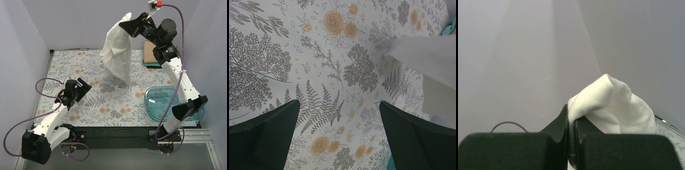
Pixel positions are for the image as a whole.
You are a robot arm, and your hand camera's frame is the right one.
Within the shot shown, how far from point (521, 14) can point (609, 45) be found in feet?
1.440

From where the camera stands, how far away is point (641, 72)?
65.9 cm

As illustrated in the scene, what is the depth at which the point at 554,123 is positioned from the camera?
0.306 feet

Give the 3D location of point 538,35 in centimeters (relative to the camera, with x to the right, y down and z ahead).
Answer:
(-16.1, -23.9, 72.2)

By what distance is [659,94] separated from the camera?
2.082 ft

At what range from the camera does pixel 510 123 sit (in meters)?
0.787

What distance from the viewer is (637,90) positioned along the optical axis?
750mm

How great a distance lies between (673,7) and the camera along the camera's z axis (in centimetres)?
40.9

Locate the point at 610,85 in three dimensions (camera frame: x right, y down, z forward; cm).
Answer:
(2.9, 0.1, 10.8)

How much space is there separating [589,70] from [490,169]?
35.51 inches

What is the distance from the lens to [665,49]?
0.496 metres

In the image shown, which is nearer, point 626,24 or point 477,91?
point 626,24

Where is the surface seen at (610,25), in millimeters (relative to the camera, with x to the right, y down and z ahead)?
(176, -270, 668)

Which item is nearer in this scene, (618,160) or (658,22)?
(618,160)

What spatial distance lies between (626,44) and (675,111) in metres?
0.351

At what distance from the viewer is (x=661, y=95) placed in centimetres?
62.8

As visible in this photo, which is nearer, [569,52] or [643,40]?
[643,40]

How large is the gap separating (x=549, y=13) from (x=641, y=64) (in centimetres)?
49.1

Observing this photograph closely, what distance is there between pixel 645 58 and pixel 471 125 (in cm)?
84.7

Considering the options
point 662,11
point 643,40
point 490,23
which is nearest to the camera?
point 662,11

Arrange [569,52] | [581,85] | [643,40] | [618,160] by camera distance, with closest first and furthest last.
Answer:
1. [618,160]
2. [643,40]
3. [569,52]
4. [581,85]

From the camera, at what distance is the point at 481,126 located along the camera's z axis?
724 mm

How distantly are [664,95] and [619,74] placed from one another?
0.263 m
